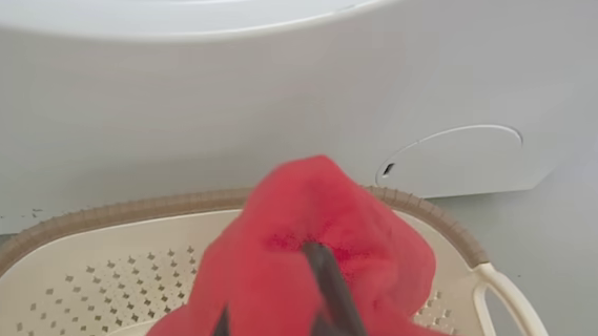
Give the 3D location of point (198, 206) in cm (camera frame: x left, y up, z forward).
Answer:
(6.2, -2.4, 32.0)

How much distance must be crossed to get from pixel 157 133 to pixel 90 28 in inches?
3.43

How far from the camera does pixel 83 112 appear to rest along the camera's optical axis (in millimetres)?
307

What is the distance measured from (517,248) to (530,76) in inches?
8.46

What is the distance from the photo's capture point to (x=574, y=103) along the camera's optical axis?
14.70 inches

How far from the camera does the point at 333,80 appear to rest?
1.027 feet

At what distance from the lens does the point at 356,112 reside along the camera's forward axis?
0.345m

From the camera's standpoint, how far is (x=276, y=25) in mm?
275

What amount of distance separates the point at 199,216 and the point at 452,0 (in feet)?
0.619

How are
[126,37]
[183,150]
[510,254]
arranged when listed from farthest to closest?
[510,254]
[183,150]
[126,37]

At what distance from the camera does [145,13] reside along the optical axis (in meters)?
0.268

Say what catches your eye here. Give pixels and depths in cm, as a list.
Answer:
- basket (53, 305): 32.2 cm

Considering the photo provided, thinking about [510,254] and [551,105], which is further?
[510,254]

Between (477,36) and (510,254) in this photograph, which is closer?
(477,36)

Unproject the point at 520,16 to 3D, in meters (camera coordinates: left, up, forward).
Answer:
(-0.120, 0.081, 0.289)

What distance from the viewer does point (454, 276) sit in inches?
12.83

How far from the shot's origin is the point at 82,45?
0.265 m

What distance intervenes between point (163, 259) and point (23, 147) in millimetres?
112
